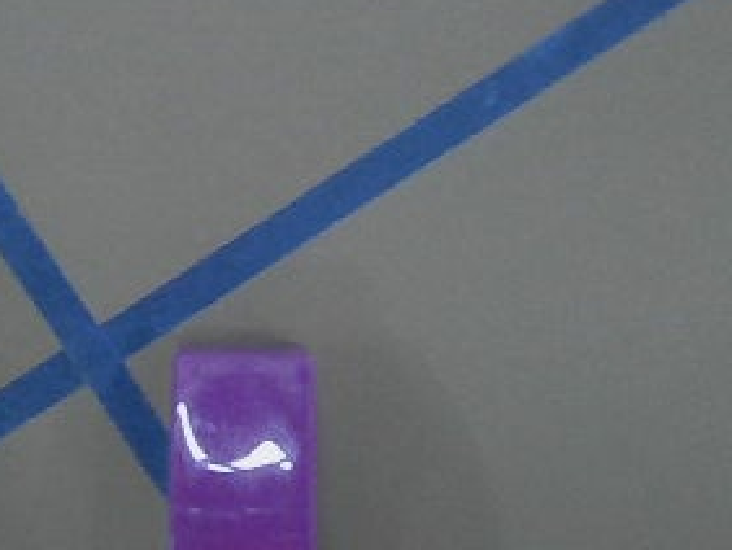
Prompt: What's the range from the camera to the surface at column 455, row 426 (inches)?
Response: It's about 11.3 in away.

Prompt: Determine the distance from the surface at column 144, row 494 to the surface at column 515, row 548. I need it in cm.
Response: Looks like 8.9 cm.

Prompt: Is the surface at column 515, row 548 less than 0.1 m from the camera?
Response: No

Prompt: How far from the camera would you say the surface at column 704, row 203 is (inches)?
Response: Its depth is about 11.5 in.

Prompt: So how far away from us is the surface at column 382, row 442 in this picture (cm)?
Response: Close to 28.6 cm.

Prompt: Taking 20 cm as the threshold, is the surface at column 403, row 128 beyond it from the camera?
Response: Yes

